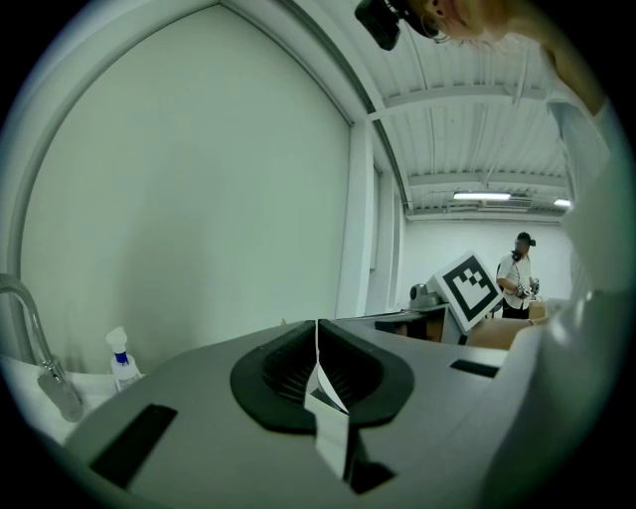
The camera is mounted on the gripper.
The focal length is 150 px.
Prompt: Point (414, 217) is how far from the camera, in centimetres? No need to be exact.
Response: 302

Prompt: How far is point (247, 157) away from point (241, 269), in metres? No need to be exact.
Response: 0.42

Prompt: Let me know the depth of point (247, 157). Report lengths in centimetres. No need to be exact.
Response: 49

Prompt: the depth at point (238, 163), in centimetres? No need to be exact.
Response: 46

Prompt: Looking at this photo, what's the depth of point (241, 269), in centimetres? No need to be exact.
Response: 50

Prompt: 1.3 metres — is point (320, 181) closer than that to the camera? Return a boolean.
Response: true

